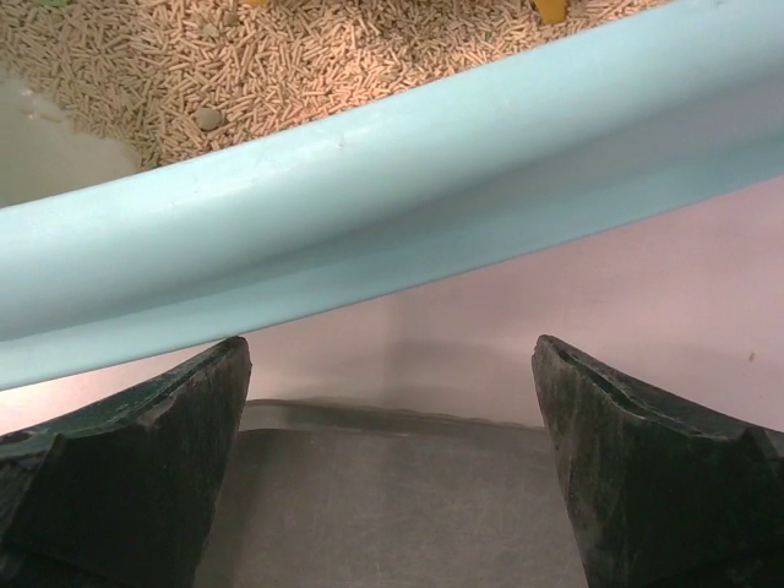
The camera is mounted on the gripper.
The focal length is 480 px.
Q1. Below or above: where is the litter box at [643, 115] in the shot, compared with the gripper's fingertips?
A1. Above.

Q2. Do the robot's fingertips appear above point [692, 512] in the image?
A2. Yes.

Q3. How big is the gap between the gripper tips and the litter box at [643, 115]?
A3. 3.7 inches.

